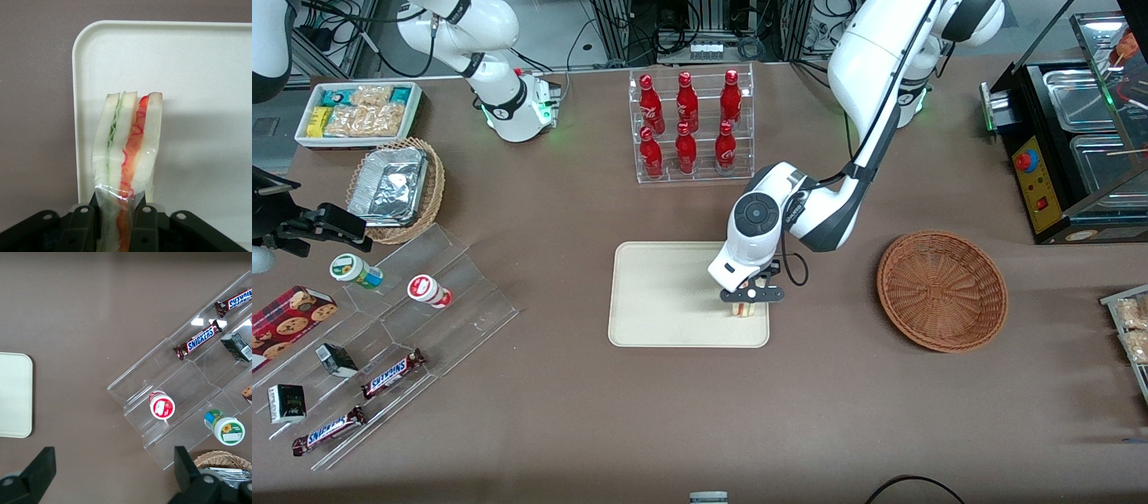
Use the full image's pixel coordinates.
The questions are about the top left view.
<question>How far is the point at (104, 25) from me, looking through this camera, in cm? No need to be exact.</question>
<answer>~20 centimeters</answer>
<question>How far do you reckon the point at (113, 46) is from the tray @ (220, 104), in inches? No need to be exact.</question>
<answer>~5 inches</answer>
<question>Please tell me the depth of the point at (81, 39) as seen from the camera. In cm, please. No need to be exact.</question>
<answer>~20 centimeters</answer>
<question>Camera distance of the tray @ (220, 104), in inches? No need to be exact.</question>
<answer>~8 inches</answer>
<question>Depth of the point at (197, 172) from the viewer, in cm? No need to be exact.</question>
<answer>~23 centimeters</answer>
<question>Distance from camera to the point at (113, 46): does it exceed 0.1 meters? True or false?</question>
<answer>true</answer>
